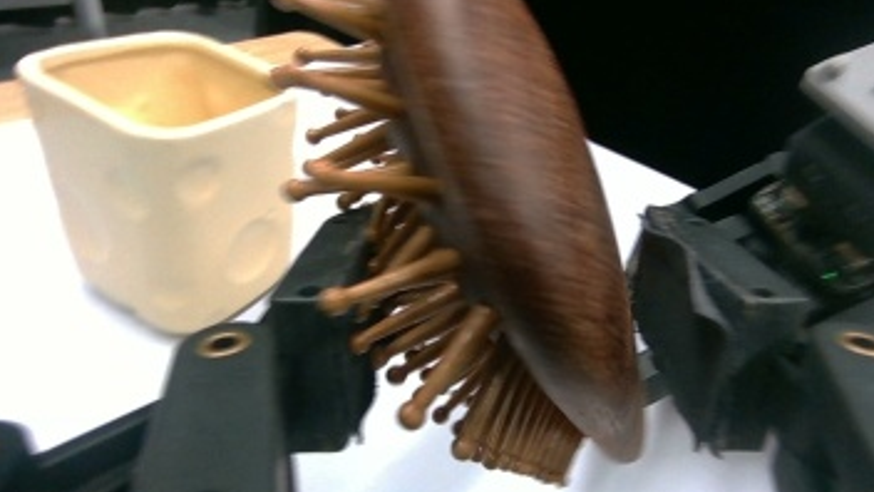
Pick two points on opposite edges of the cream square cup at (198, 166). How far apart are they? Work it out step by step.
Real span ≈ 9.9 cm
Edges: (61, 208), (291, 138)
Span in the image = √((291 − 61)² + (208 − 138)²) = 240 px
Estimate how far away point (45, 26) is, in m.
1.79
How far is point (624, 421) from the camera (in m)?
0.09
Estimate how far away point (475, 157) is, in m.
0.08
